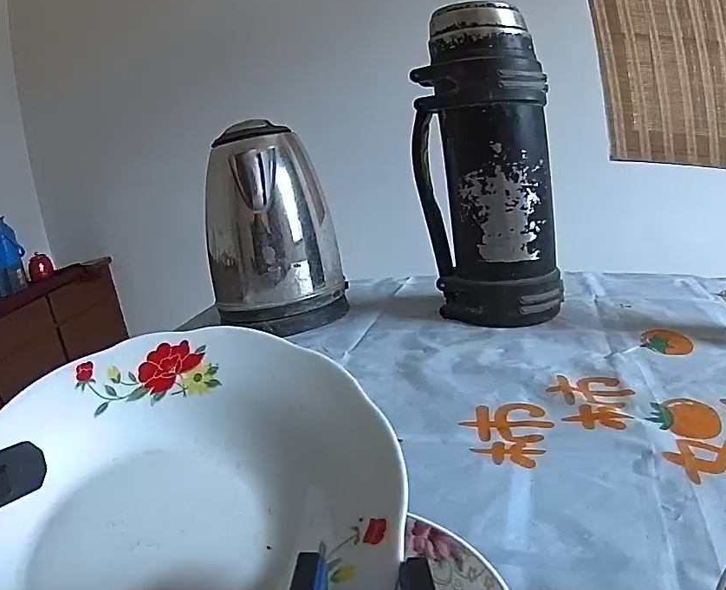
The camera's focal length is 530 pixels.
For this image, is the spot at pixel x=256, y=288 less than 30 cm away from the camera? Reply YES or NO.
NO.

